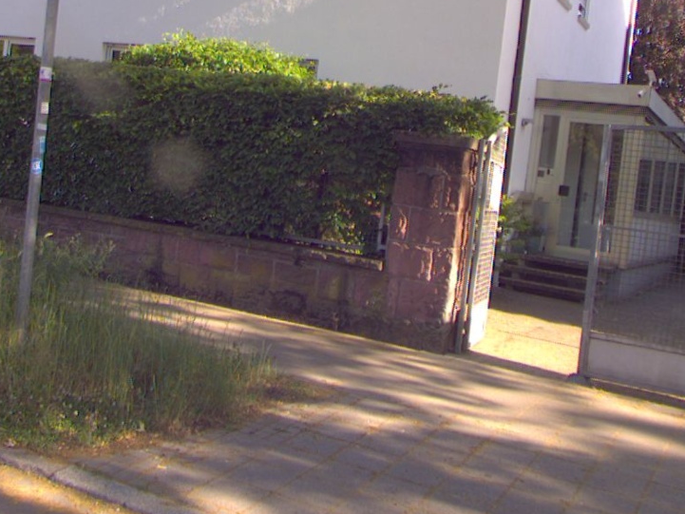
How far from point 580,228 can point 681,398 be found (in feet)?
30.7

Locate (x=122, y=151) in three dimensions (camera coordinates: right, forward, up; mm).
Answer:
(-2232, 9306, 1027)

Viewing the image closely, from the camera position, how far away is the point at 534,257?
46.5ft

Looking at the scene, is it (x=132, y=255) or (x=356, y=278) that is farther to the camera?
(x=132, y=255)

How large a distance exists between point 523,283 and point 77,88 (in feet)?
23.1

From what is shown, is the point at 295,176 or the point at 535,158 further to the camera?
the point at 535,158

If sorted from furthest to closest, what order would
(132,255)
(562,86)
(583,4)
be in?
(583,4)
(562,86)
(132,255)

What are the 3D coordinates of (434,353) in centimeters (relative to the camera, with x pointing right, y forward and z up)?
(76, 797, -76)

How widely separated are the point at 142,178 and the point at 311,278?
2108 millimetres

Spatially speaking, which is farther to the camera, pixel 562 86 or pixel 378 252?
pixel 562 86

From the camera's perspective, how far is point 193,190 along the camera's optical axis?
369 inches

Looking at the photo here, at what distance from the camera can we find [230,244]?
29.1 feet

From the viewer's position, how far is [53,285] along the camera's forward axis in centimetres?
645

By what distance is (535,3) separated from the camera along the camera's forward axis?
14088mm

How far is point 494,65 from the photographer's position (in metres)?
12.9

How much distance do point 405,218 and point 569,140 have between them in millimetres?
7292

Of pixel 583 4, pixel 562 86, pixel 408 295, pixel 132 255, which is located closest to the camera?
pixel 408 295

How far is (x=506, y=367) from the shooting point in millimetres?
7927

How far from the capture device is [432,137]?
7.95 metres

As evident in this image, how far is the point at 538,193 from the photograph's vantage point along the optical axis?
48.8 ft

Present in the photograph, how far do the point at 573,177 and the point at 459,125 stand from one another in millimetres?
8842

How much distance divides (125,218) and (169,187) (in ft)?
2.14

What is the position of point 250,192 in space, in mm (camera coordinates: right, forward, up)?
(-919, 9190, 622)
